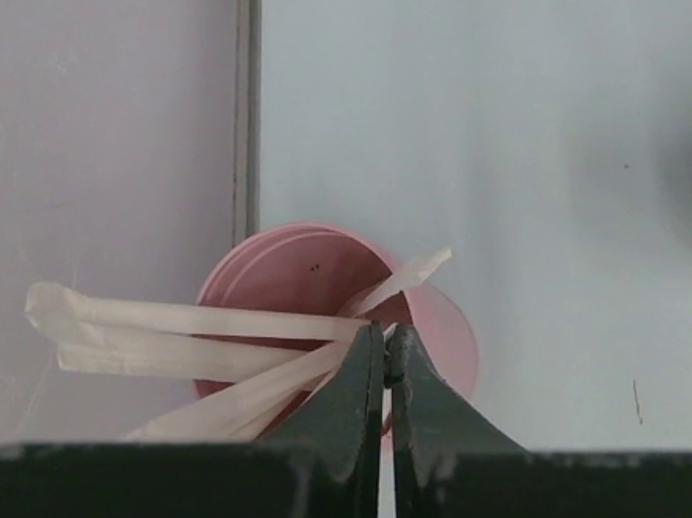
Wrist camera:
Of the spot at pixel [200, 430] and the spot at pixel [96, 177], is the latter farther from the camera?
Yes

Tell me the distance from the viewpoint to the spot at pixel [93, 8]. A rough figure will do.
37cm

Could you tell me how far apart the spot at pixel [93, 8] and the spot at pixel [369, 234] really are? A rough figure will do.
22cm

Given the spot at pixel [689, 119] and the spot at pixel [175, 73], return the one closer to the camera.
The spot at pixel [689, 119]

what depth is the spot at pixel [369, 234] at
A rough figure will do.
42cm

Distance of the spot at pixel [380, 430] from camera < 20cm?
Yes

Work out how far the spot at pixel [200, 430] is from the spot at pixel [689, 119]. A rough figure will do.
33cm

